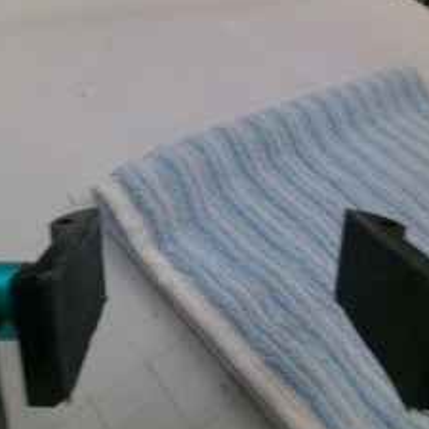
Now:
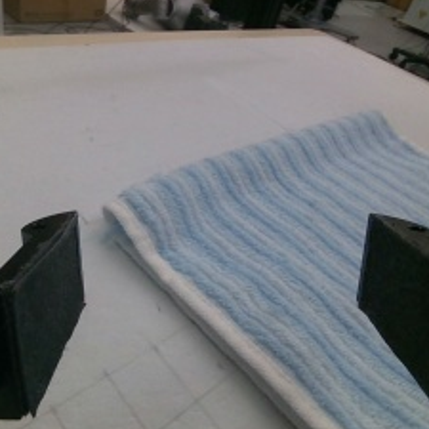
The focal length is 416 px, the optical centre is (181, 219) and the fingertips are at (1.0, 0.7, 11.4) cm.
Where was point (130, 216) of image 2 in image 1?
[125, 203]
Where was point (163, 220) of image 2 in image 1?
[163, 207]
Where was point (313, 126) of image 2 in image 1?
[340, 86]
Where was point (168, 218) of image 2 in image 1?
[169, 204]
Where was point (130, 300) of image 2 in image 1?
[122, 305]
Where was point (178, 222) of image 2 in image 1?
[180, 208]
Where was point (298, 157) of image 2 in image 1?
[322, 125]
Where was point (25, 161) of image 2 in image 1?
[4, 123]
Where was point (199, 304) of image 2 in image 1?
[202, 314]
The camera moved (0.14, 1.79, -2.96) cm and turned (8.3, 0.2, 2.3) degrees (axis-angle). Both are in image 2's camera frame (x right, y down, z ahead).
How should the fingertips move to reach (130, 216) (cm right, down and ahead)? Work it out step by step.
Match in image 1: (125, 203)
Lens distortion: small
Corrected for the turn = (125, 203) rotated by (-8.3, -0.2, -2.3) degrees = (124, 266)
Shift in y = 266 - 216 = 50 px
Pixels from centre = 266 - 219 = 47 px
Depth = (focal length * move down - pixels from centre * move ahead) / shift = (416 * 1.79 - 47 * (-2.96)) / 50 = (744.64 - (-139.12)) / 50 = 883.76 / 50 = 17.7 cm
Right of the camera = (x - centre x) * depth / focal length = (130 - 181) * 17.7 / 416 = -2.2 cm
Down from the camera = (y - centre y) * depth / focal length = (216 - 219) * 17.7 / 416 = -0.1 cm
From the fingertips = (right, down, depth) - fingertips = (-2.2, -0.1, 17.7) - (1.0, 0.7, 11.4) = (-3.2, -0.8, 6.3) cm
Between the fingers? no
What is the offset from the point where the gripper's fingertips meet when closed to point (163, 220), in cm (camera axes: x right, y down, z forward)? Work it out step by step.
Match in image 1: (163, 207)
Lens distortion: small
Corrected for the turn = (163, 207) rotated by (-8.3, -0.2, -2.3) degrees = (162, 268)
Shift in y = 268 - 220 = 48 px
Pixels from centre = 268 - 219 = 49 px
Depth = (focal length * move down - pixels from centre * move ahead) / shift = (416 * 1.79 - 49 * (-2.96)) / 48 = (744.64 - (-145.04)) / 48 = 889.68 / 48 = 18.5 cm
Right of the camera = (x - centre x) * depth / focal length = (163 - 181) * 18.5 / 416 = -0.8 cm
Down from the camera = (y - centre y) * depth / focal length = (220 - 219) * 18.5 / 416 = 0.0 cm
From the fingertips = (right, down, depth) - fingertips = (-0.8, 0.0, 18.5) - (1.0, 0.7, 11.4) = (-1.8, -0.7, 7.1) cm
Between the fingers? no
